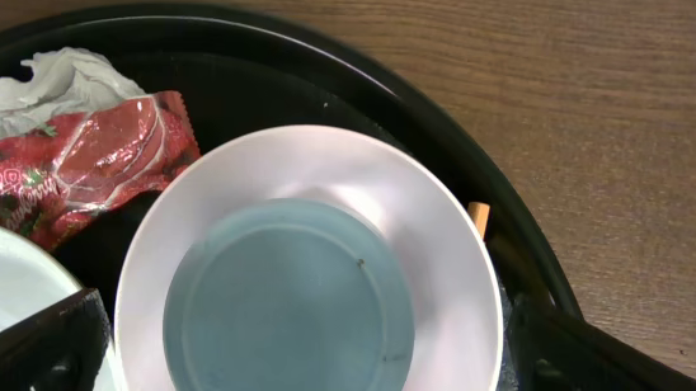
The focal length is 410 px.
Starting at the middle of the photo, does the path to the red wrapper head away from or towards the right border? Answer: Away from
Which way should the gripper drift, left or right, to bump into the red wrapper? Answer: Left
